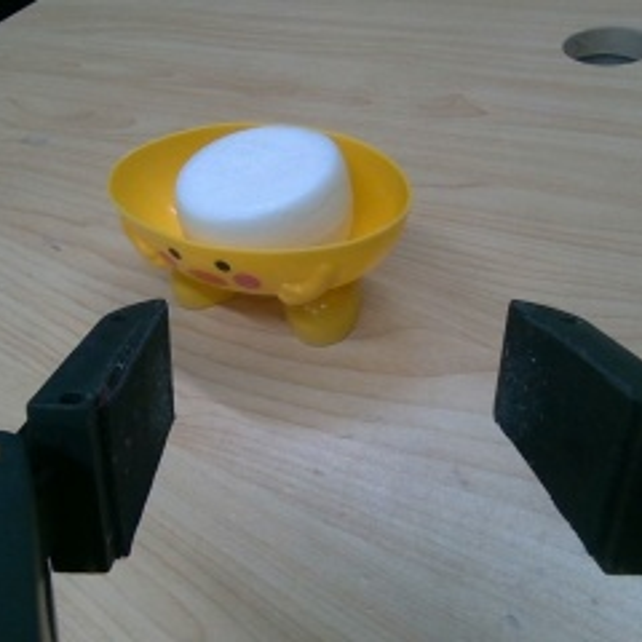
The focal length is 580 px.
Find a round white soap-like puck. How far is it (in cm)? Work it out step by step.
Pixel: (263, 188)
Endpoints: (177, 187), (349, 187)
Apparent size = 349 − 177 = 172 px
Actual size ≈ 6.2 cm
Depth = focal length × actual size / apparent size = 580 × 6.2 / 172 = 20.9 cm
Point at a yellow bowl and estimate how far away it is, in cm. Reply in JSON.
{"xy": [303, 274], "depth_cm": 19.7}
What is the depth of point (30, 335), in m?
0.267
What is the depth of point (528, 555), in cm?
16.8
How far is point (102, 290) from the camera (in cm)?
27.9
